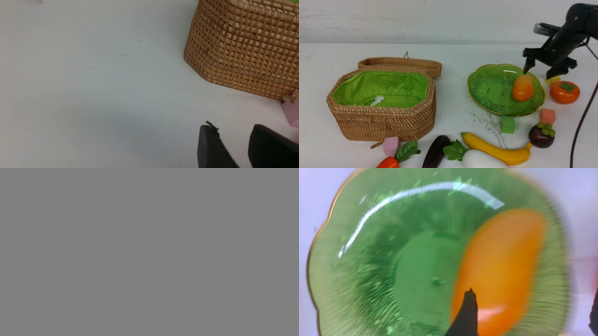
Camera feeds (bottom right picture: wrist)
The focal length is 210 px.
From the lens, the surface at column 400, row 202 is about 8.9in away.
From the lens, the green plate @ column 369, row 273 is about 9.5in away.
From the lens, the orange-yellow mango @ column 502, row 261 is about 6.8in away.
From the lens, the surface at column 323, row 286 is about 9.2in away.
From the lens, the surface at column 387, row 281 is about 9.8in away.
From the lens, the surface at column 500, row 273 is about 6.7in away.
